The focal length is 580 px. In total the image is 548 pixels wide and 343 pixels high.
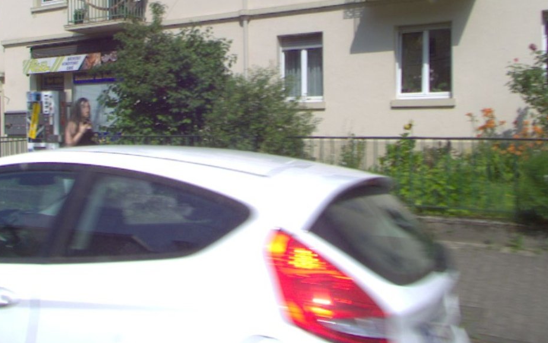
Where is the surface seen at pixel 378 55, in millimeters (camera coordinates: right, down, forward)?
(2288, -2490, 13225)

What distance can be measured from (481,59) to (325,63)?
131 inches

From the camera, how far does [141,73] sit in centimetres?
933

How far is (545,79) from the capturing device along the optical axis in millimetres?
10570

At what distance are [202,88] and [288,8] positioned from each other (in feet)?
16.8

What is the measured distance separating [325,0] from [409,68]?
2.46 m

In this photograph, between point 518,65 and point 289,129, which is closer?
point 289,129

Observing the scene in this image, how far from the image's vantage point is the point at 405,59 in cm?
1359

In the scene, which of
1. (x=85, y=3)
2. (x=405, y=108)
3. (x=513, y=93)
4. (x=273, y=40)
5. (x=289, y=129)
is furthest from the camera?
(x=85, y=3)

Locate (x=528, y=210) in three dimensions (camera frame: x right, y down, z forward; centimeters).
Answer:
(268, 38, 664)

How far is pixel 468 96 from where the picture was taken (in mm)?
12547

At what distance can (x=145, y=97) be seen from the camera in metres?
9.33

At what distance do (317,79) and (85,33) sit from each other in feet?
23.3

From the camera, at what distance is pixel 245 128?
8055 mm

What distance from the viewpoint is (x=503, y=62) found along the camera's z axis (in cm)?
1223

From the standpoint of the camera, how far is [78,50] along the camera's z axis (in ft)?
55.0

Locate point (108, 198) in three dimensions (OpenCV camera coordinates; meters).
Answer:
(-0.67, 0.11, 2.32)

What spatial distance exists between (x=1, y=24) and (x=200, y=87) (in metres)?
12.3

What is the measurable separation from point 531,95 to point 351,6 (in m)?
4.56

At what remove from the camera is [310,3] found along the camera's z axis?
1383 cm

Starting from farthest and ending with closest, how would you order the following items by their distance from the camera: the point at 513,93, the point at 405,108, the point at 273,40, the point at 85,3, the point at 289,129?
the point at 85,3 → the point at 273,40 → the point at 405,108 → the point at 513,93 → the point at 289,129

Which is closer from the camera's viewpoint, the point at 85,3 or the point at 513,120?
the point at 513,120

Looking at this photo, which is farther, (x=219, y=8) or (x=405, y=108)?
(x=219, y=8)
